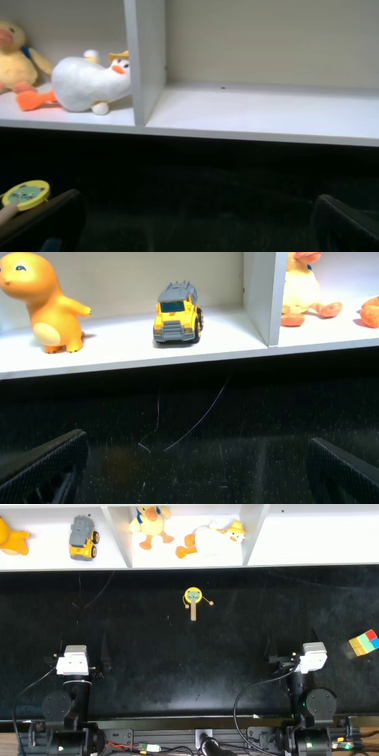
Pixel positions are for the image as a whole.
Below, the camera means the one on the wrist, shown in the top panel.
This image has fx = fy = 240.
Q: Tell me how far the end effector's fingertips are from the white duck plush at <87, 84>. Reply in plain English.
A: Roughly 0.27 m.
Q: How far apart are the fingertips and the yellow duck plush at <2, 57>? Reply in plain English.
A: Close to 0.43 m.
